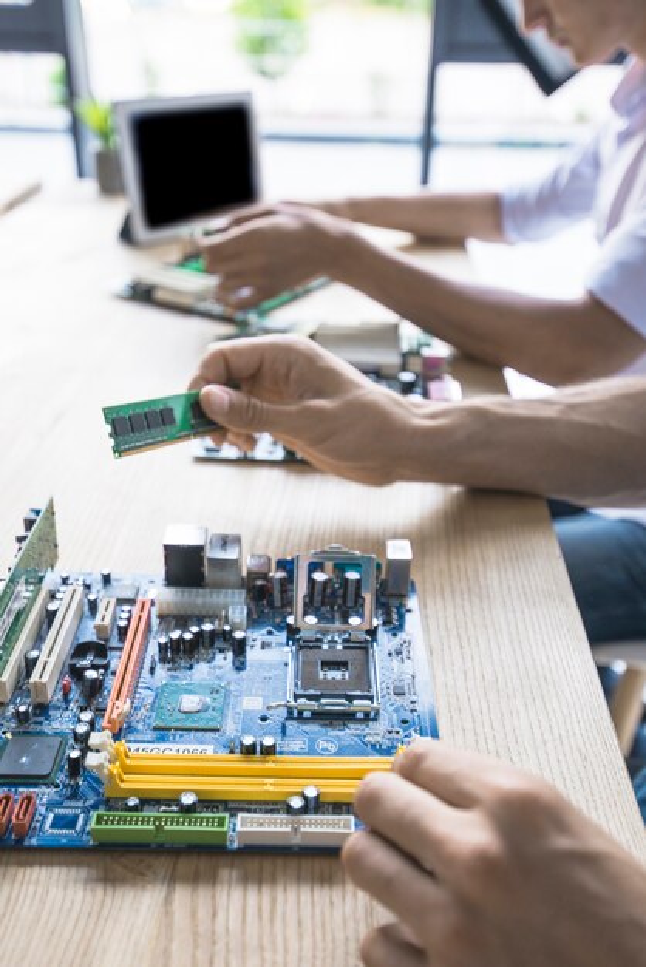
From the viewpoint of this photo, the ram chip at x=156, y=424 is 91.3 cm away.
